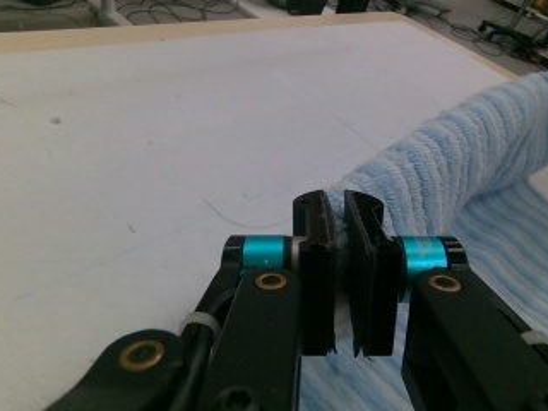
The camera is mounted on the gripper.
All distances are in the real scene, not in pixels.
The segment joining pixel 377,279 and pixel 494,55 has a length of 3339 mm.
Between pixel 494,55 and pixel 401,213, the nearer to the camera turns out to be pixel 401,213.
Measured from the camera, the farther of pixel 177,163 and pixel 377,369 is pixel 177,163.
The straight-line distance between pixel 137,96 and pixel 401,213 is 216 mm.
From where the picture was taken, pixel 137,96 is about 275 mm away.
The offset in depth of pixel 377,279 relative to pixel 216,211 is -134 mm.
